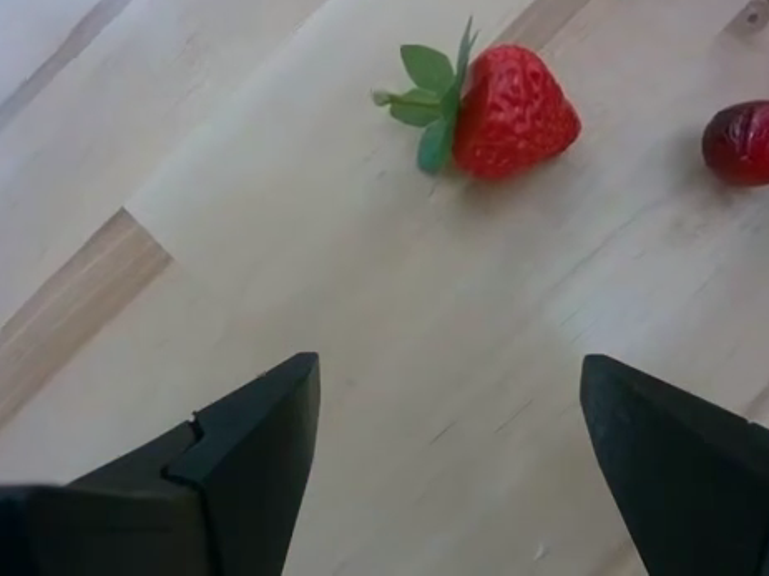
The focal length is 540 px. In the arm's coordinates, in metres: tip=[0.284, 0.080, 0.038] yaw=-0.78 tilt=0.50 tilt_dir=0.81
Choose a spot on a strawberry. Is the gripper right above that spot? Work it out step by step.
Strawberry: pixel (507, 113)
Where the gripper would land: (443, 373)
Offset right in the image ≈ 0.014 m
Offset up in the image ≈ 0.059 m
Image right, in the arm's axes = (cos(yaw), sin(yaw)) = (cos(-0.78), sin(-0.78)) = (0.711, -0.703)
Image up, in the arm's axes = (-sin(yaw), cos(yaw)) = (0.703, 0.711)
Move = offset right × image right + offset up × image up = 0.014 × (0.711, -0.703) + 0.059 × (0.703, 0.711) = (0.051, 0.032) m
Target = tip + move = (0.284, 0.080) + (0.051, 0.032) = (0.335, 0.112) m
Distance to move = √(0.051² + 0.032²) = 0.060 m
Lined up (within 0.02 m)? 0.060 ≥ 0.02, so no
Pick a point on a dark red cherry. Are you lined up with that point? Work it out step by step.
Dark red cherry: pixel (759, 140)
Where the gripper would land: (443, 373)
Offset right in the image ≈ 0.075 m
Offset up in the image ≈ 0.055 m
Image right, in the arm's axes = (cos(yaw), sin(yaw)) = (cos(-0.78), sin(-0.78)) = (0.711, -0.703)
Image up, in the arm's axes = (-sin(yaw), cos(yaw)) = (0.703, 0.711)
Move = offset right × image right + offset up × image up = 0.075 × (0.711, -0.703) + 0.055 × (0.703, 0.711) = (0.092, -0.014) m
Target = tip + move = (0.284, 0.080) + (0.092, -0.014) = (0.376, 0.066) m
Distance to move = √(0.092² + (-0.014)²) = 0.093 m
Lined up (within 0.02 m)? 0.093 ≥ 0.02, so no
